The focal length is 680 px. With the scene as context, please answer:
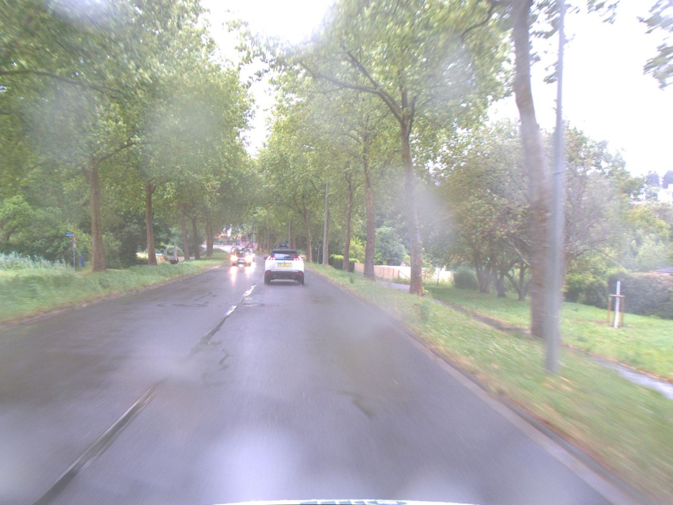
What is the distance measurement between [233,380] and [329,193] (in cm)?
5478

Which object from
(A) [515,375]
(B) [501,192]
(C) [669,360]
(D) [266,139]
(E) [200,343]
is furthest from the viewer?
(D) [266,139]

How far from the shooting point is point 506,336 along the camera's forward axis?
12361 mm

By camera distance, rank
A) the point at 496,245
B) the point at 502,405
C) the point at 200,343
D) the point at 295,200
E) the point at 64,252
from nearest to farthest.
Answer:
1. the point at 502,405
2. the point at 200,343
3. the point at 496,245
4. the point at 64,252
5. the point at 295,200

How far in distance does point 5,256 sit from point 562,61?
57077 mm

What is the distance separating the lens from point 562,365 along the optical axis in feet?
28.0

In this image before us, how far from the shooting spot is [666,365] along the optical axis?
63.5ft

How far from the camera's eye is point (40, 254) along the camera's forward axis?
5622cm

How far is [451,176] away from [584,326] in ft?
62.3

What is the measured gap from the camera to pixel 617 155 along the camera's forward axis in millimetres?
65780

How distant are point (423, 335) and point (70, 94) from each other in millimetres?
18209

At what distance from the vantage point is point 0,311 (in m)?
13.2

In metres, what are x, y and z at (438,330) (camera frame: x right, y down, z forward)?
(1.86, 1.36, 12.51)

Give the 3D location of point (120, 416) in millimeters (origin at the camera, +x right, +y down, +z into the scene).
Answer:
(-1999, 1447, 6249)

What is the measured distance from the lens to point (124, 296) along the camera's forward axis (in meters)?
21.0

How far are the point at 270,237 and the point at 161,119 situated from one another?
287 inches

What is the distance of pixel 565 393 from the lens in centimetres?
694

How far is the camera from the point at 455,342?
10713mm

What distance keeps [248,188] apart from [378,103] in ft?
137

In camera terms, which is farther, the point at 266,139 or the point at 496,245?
the point at 266,139

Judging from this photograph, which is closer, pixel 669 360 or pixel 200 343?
pixel 200 343

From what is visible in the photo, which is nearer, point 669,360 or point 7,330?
point 7,330

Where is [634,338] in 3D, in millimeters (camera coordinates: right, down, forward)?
(10680, 2922, 24626)
